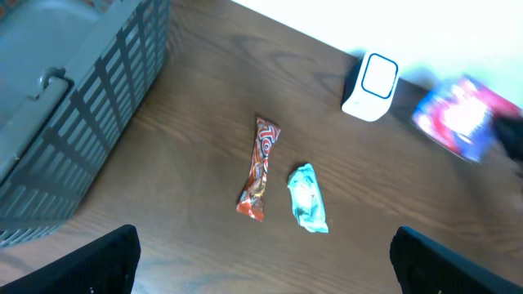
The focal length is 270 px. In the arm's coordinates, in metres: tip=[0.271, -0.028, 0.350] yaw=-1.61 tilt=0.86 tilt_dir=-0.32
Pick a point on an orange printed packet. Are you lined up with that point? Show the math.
Orange printed packet: pixel (249, 207)
Where the gripper would land if lowered vertically: (191, 243)
Gap right in the picture ≈ 0.089 m
Gap up in the picture ≈ 0.061 m
Picture right, in the arm's axes = (cos(yaw), sin(yaw)) = (cos(-1.61), sin(-1.61)) = (-0.039, -0.999)
Picture up, in the arm's axes = (-sin(yaw), cos(yaw)) = (0.999, -0.039)
Move = gap right × picture right + gap up × picture up = 0.089 × (-0.039, -0.999) + 0.061 × (0.999, -0.039) = (0.057, -0.091) m
New position = tip + move = (0.271, -0.028) + (0.057, -0.091) = (0.328, -0.119) m
Distance to move = √(0.057² + (-0.091)²) = 0.107 m
Lined up (within 0.02 m)? 0.107 ≥ 0.02, so no
